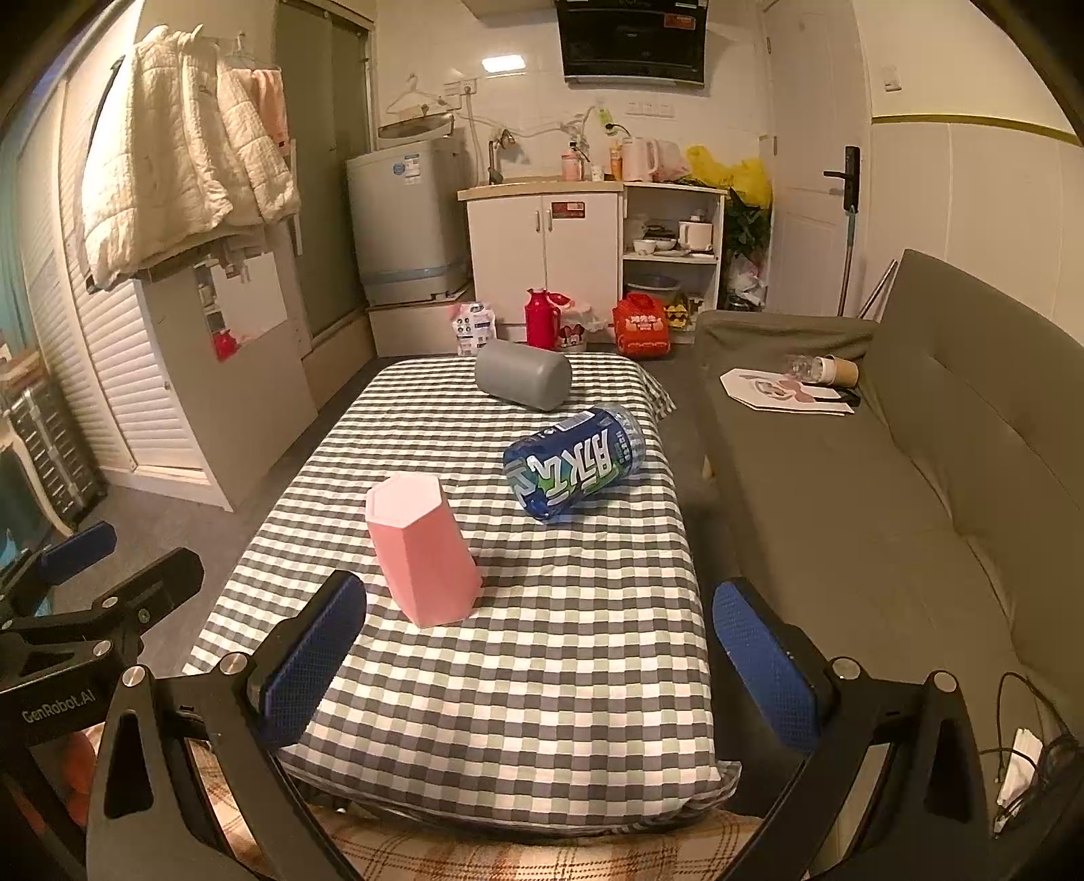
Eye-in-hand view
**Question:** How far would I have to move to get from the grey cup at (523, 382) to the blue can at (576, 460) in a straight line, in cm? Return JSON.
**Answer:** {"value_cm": 17.6}

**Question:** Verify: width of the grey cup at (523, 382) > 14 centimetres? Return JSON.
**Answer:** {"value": false}

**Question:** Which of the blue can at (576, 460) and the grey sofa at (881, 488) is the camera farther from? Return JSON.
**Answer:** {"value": "grey sofa"}

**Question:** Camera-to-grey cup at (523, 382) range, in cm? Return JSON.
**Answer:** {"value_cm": 47.3}

